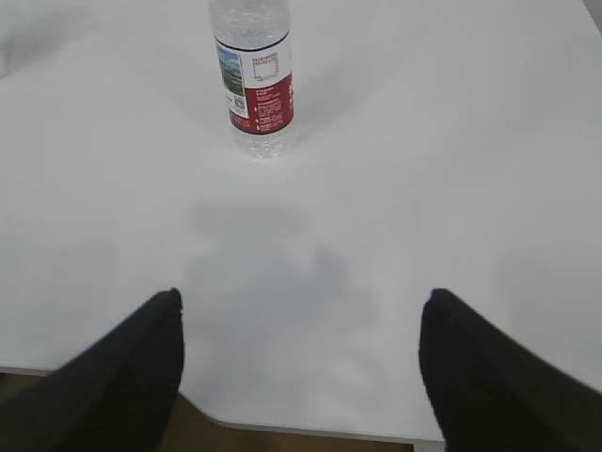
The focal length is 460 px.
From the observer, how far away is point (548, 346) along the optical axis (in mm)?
339

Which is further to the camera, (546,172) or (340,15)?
(340,15)

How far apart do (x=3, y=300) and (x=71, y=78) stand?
0.285 m

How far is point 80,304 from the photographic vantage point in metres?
0.368

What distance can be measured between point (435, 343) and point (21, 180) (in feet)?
1.511

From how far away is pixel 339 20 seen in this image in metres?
0.603

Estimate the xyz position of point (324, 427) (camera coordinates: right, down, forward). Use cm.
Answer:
(1.4, 14.6, 30.9)

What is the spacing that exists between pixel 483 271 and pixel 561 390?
1.058 feet

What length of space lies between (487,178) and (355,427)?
25.8 centimetres

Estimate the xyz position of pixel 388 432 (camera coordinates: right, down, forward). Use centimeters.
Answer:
(5.6, 14.7, 30.6)

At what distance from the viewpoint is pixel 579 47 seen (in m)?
0.560

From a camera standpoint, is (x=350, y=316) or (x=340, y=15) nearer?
(x=350, y=316)

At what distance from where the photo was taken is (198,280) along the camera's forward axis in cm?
37.8

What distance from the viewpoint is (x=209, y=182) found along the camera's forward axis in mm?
444

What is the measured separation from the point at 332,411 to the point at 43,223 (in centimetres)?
29.9

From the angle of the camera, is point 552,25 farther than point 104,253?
Yes

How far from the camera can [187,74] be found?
544 mm

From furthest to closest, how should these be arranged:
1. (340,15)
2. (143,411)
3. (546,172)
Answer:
(340,15), (546,172), (143,411)

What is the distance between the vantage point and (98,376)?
0.076 m

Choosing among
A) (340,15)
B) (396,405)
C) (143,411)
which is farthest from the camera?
(340,15)

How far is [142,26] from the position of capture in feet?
1.980

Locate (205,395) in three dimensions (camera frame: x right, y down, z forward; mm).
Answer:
(-68, 130, 323)

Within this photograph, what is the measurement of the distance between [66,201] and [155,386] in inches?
15.37
